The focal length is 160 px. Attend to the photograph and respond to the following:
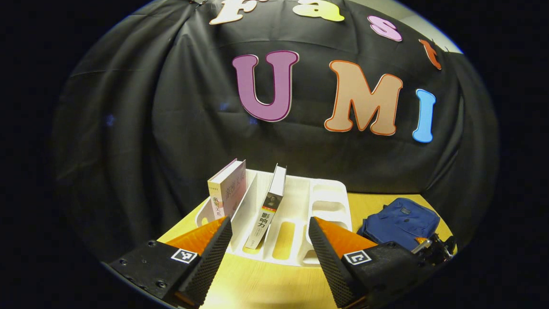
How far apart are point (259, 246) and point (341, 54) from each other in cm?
76.1

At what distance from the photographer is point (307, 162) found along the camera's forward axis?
635 mm

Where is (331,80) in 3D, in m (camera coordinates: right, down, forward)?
(0.198, -0.293, 0.451)

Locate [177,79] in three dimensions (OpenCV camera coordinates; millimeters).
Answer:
(-402, -356, 469)

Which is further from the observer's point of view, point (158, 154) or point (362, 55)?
point (158, 154)

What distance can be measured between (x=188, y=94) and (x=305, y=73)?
477 millimetres

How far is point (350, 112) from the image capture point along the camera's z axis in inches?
19.42

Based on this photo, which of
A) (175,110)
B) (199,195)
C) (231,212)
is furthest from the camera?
(199,195)

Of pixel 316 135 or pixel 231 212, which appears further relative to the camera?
pixel 316 135

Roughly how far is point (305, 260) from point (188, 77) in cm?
82.0

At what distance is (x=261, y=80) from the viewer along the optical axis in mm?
500

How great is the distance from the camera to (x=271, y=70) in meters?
0.473

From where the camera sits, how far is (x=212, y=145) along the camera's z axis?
2.147ft

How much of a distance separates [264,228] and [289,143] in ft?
1.294

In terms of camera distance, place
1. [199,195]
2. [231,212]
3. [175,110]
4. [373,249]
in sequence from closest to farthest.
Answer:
[373,249], [231,212], [175,110], [199,195]

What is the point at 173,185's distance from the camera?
635 mm

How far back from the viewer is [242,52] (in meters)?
0.452

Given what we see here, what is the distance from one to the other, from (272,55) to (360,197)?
2.547ft

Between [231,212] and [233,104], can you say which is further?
[233,104]

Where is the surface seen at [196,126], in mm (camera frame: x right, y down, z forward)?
(-338, -138, 596)

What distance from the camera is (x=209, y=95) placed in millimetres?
547

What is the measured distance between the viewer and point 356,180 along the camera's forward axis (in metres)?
0.622

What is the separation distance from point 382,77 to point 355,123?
0.250m
